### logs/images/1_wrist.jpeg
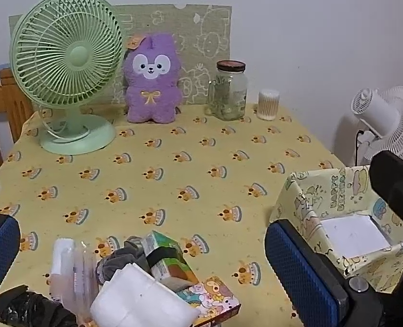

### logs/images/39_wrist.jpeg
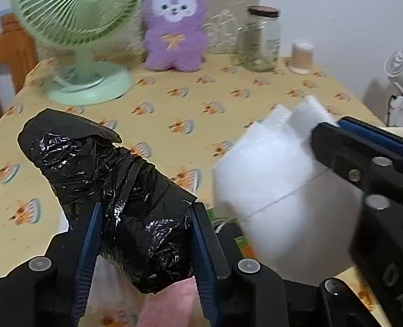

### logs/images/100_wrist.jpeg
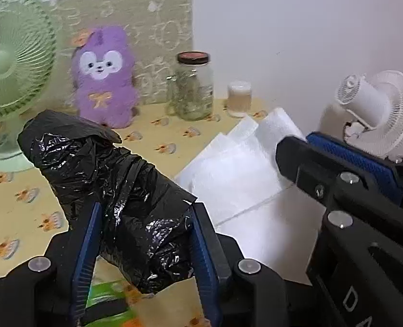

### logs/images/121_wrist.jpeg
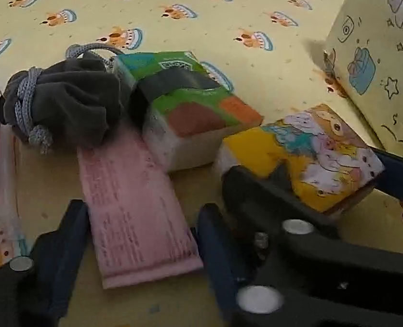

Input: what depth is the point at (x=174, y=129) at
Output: About 12 cm
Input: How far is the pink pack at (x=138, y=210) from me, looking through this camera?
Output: About 11 cm
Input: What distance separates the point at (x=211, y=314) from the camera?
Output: About 11 cm
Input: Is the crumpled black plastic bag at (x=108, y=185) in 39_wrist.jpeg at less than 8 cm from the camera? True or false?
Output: False
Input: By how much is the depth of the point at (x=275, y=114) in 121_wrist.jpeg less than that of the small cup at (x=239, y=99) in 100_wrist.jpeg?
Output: 47 cm
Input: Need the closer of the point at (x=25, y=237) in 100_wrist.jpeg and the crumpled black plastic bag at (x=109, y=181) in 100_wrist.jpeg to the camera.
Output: The crumpled black plastic bag at (x=109, y=181) in 100_wrist.jpeg
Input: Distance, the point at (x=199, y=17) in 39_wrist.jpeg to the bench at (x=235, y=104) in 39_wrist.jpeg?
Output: About 22 cm
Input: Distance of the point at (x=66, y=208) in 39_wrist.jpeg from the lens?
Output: About 12 cm
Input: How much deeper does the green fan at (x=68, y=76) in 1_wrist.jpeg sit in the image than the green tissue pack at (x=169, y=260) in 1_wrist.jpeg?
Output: About 13 cm
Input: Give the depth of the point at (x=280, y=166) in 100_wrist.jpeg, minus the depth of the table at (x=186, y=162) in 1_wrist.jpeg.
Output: -44 cm
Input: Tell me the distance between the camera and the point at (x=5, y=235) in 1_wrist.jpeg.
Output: About 9 cm
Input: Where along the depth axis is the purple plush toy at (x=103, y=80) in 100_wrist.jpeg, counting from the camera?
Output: About 56 cm
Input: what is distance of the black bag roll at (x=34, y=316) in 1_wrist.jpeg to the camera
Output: About 23 cm
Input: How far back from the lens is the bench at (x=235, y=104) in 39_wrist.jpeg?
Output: About 51 cm
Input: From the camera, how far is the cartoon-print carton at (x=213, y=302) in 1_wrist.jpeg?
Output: About 29 cm
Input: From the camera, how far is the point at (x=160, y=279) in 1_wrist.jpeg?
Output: About 29 cm
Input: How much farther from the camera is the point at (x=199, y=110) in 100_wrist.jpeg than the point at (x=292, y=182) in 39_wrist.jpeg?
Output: 50 cm
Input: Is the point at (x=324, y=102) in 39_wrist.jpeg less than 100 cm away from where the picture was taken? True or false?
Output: True
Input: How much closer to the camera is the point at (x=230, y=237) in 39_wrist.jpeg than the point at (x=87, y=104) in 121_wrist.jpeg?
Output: 2 cm
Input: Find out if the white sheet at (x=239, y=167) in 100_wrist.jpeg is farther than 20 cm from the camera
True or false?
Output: False
